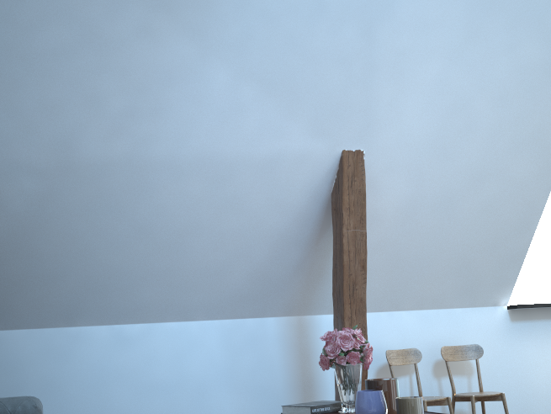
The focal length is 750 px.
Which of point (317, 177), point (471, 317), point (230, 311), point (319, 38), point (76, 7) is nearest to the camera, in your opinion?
point (76, 7)

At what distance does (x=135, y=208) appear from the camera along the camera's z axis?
416cm

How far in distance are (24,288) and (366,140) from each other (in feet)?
6.99

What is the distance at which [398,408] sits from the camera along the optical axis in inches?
101

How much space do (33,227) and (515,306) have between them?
3.37m

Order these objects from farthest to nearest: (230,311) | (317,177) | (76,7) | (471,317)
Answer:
(471,317)
(230,311)
(317,177)
(76,7)

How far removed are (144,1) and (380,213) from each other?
1.98 m

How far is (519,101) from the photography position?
180 inches

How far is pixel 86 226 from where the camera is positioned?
4.13 metres

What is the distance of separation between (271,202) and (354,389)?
1.59m

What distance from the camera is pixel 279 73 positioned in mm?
4002

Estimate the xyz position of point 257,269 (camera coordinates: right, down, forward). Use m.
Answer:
(-0.11, 0.39, 4.63)

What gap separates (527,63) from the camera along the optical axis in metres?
4.44

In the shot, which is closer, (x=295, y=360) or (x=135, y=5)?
(x=135, y=5)

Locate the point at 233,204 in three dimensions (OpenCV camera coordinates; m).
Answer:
(-0.24, -0.01, 4.34)

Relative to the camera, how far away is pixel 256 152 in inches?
166

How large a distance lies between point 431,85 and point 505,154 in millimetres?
792

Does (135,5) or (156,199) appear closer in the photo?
(135,5)

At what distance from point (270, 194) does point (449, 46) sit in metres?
1.33

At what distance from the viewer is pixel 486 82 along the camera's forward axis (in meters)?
4.42

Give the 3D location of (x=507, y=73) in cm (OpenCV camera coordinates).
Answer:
(138, -79, 444)

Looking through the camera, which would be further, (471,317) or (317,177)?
(471,317)

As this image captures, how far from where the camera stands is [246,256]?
4.55 m
